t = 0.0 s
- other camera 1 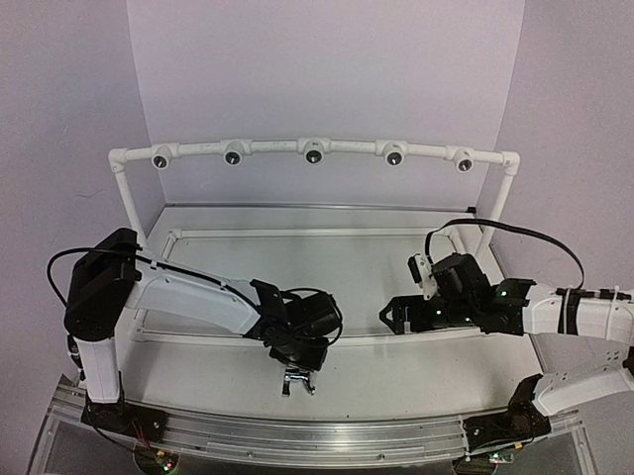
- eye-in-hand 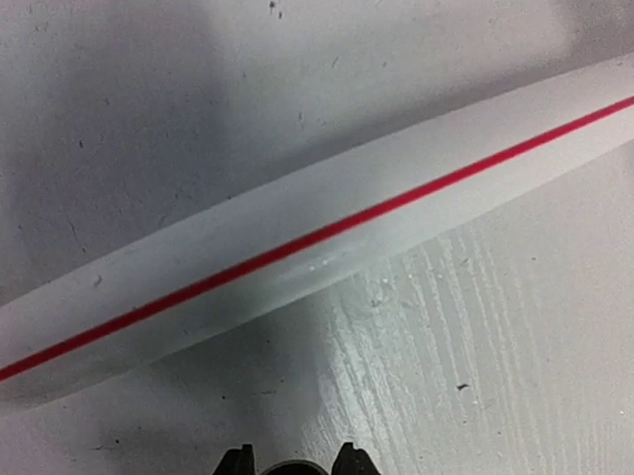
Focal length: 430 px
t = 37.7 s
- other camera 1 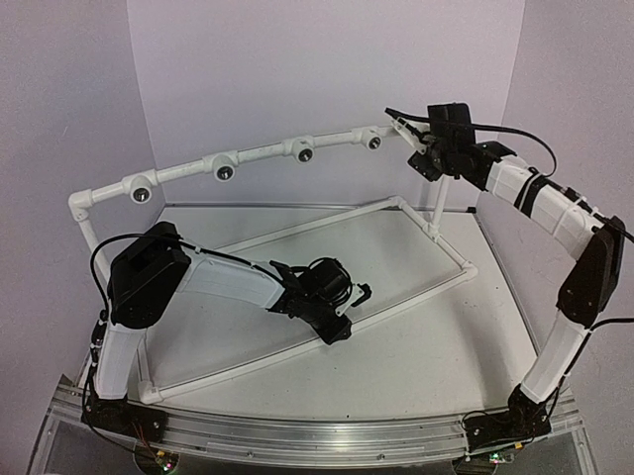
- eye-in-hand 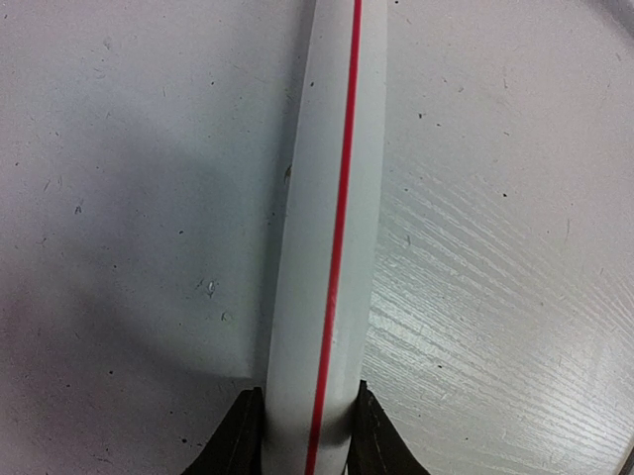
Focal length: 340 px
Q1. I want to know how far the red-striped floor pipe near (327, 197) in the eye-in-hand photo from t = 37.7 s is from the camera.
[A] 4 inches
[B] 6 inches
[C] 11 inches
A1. A

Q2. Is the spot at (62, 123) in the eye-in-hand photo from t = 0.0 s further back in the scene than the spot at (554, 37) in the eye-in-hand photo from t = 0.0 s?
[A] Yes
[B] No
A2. B

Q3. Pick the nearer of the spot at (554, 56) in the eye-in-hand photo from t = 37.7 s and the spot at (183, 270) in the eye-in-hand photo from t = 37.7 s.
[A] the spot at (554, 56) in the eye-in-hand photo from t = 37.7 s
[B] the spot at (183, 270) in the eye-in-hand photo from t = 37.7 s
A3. B

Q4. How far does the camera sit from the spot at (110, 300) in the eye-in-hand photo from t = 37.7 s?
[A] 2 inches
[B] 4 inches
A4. B

